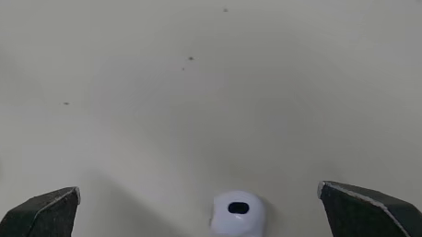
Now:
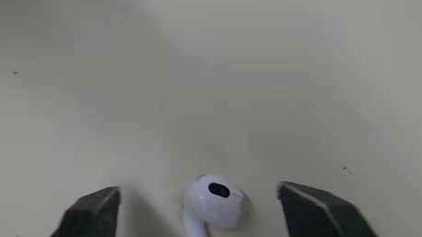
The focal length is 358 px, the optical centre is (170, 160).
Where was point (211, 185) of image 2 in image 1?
moved
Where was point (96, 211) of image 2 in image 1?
on the gripper
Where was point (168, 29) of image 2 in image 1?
out of view
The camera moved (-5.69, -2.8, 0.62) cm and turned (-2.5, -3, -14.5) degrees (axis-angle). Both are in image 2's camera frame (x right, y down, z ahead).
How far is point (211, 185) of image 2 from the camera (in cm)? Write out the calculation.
Match in image 1: it moved, so can't triangulate
Depth ≈ 12.0 cm
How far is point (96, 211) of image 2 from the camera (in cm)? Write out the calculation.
Match in image 1: it moves with the camera, so can't triangulate
Depth ≈ 7.7 cm
